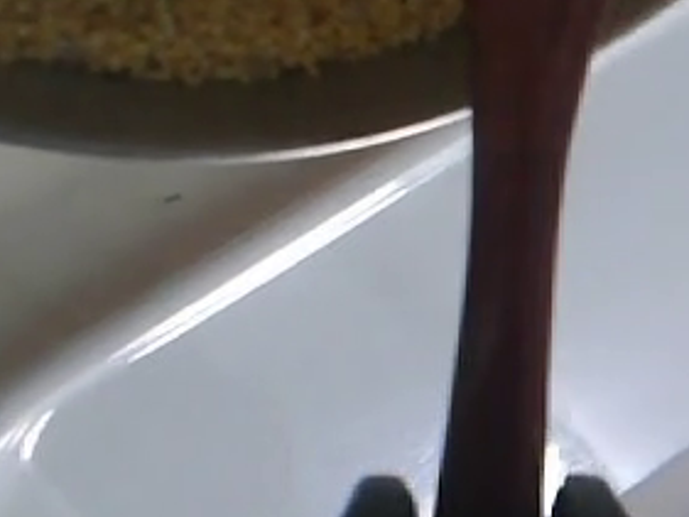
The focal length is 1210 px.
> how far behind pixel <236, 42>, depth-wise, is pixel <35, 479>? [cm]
Roughly 10.5 cm
